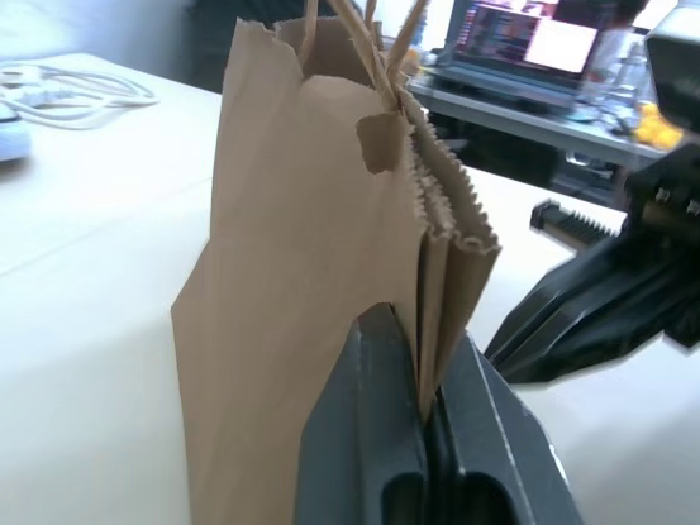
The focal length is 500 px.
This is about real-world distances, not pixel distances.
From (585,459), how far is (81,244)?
345 mm

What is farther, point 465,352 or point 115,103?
point 115,103

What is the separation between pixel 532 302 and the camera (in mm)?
147

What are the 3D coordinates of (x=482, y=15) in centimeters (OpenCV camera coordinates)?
(31.7, -58.8, 121.1)

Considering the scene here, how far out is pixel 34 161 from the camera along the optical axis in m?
0.45

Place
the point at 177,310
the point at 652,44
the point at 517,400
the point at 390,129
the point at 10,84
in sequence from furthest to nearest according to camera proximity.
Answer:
1. the point at 10,84
2. the point at 177,310
3. the point at 652,44
4. the point at 390,129
5. the point at 517,400

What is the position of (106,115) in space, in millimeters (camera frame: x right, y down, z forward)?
(-281, -171, 583)

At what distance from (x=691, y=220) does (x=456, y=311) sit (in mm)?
133

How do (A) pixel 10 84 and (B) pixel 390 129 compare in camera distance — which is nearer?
(B) pixel 390 129

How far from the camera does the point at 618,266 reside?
0.515 ft

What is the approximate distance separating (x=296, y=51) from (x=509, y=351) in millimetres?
124

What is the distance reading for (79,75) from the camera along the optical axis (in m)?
0.69

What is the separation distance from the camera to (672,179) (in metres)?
0.17

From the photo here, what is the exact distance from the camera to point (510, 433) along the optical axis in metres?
0.06

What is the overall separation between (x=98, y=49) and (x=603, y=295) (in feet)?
2.94

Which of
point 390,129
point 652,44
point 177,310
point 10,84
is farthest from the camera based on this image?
point 10,84

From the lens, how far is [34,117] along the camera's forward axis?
21.39 inches

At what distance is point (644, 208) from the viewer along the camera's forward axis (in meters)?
0.17

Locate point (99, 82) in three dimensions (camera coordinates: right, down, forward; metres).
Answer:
(-0.339, -0.244, 0.682)

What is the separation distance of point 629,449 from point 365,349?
0.852 feet

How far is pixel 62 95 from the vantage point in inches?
24.04

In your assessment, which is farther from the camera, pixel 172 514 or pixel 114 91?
pixel 114 91
